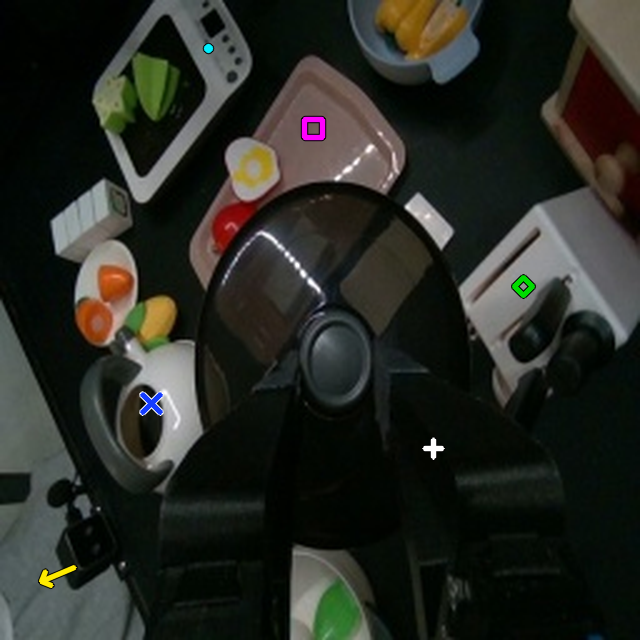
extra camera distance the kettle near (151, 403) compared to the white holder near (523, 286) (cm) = 14.5
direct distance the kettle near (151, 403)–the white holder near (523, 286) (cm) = 33.1
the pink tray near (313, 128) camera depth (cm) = 41.3
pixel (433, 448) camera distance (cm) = 8.4
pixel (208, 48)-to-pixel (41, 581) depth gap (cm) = 17.6
